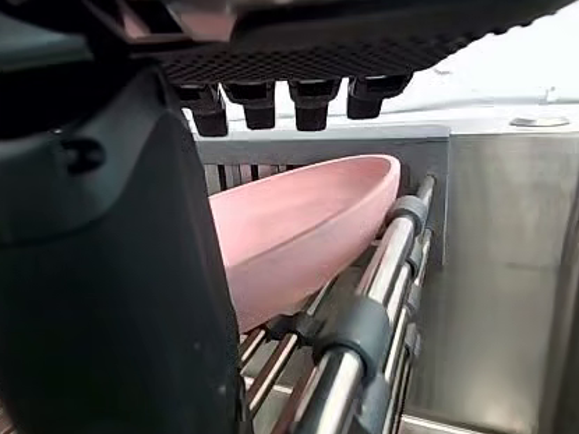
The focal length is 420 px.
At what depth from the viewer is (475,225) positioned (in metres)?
0.239

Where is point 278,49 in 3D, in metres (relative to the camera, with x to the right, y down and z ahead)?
(-0.002, -0.026, 0.064)

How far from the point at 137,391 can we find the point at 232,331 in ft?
0.071

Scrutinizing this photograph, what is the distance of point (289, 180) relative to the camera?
25.1cm

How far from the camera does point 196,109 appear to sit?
0.126 meters

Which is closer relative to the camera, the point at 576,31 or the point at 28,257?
the point at 28,257

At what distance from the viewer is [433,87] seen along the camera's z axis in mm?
360

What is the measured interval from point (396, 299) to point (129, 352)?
0.250 ft

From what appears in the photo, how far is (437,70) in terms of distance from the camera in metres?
0.354

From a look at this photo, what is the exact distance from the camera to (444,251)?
249 millimetres

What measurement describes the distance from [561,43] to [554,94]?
0.122 feet

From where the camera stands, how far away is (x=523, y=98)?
0.339 meters

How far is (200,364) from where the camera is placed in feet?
0.201

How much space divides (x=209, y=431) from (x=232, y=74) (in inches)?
2.36

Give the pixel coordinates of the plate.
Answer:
(300, 221)

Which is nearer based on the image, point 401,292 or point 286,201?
point 401,292

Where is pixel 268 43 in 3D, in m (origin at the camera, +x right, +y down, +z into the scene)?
(-0.003, -0.025, 0.061)

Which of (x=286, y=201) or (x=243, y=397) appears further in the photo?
(x=286, y=201)
